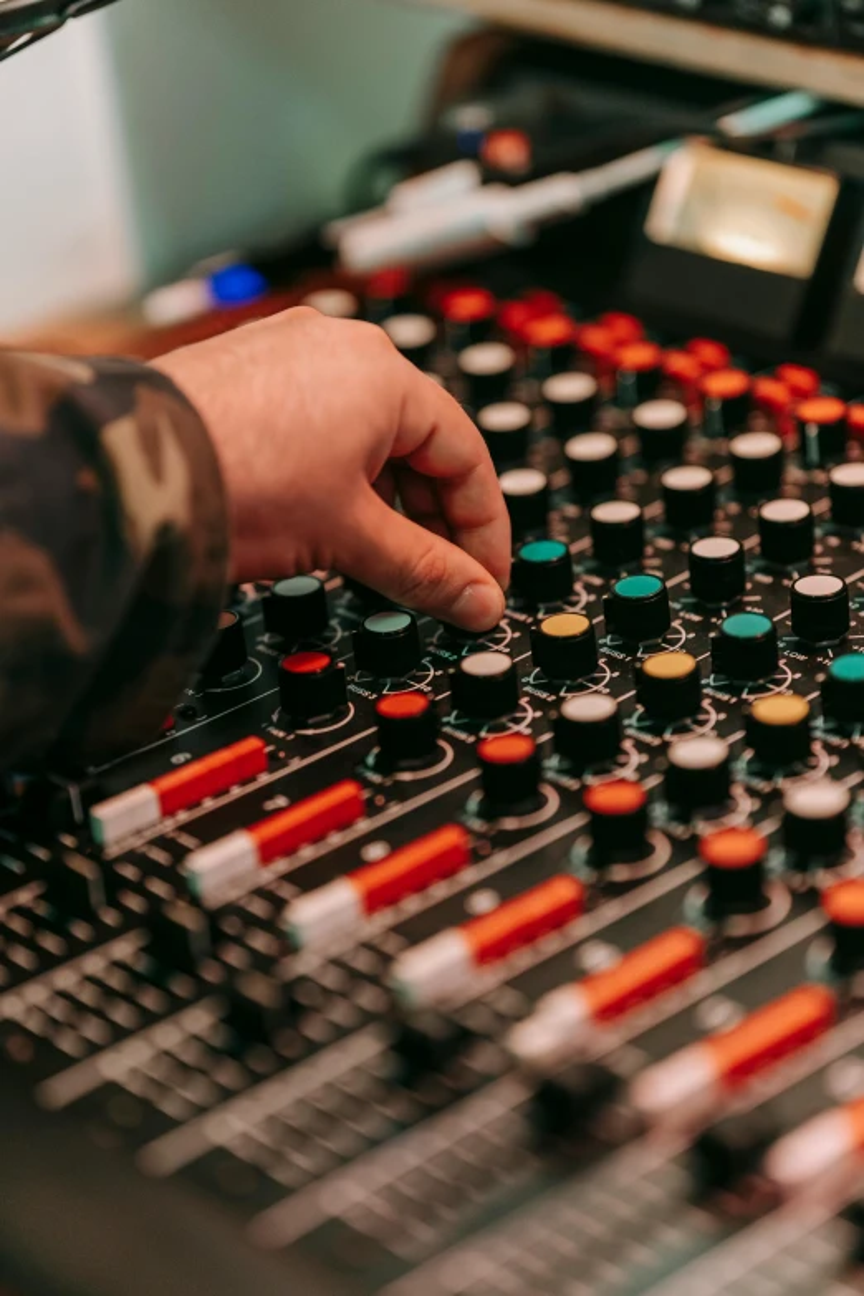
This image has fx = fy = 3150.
I'd like to know the width of the black knob located at (571, 1099).

0.012 m

Report the depth value at the black knob located at (571, 1099).
[a] 0.313 m [b] 1.190 m [c] 0.610 m

c

